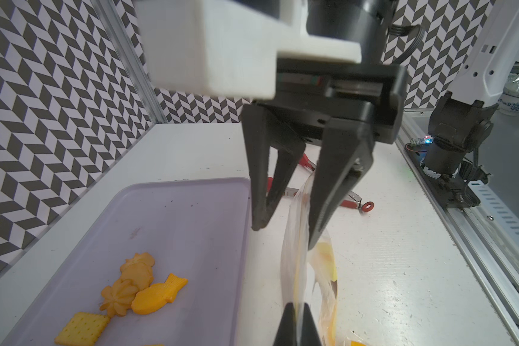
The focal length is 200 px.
**how much further forward from the fingertips to the lavender tray at <185, 218>
(in m)**
About 0.236 m.

**Is the lavender tray at <185, 218> right of the gripper or left of it?**
Left.

